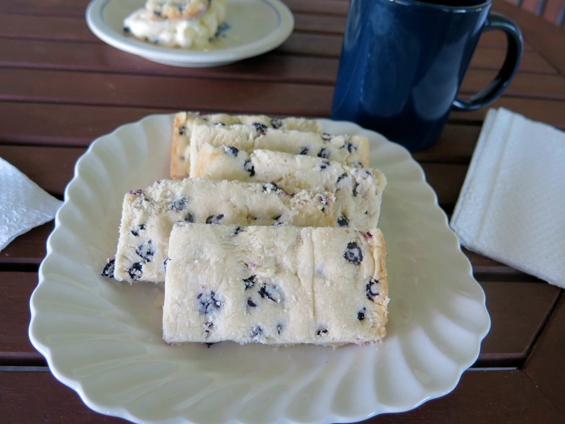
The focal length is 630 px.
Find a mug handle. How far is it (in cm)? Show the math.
Position in the image: (505, 68)
Edge pixels: (476, 109), (513, 23)
Apparent size = sqrt((513 - 476)^2 + (109 - 23)^2) = 94 px
Real size: about 6.0 cm
Depth = focal length * real size / apparent size = 630 * 6.0 / 94 = 40.2 cm
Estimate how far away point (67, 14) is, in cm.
51.5
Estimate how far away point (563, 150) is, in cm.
41.4
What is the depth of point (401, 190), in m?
0.370
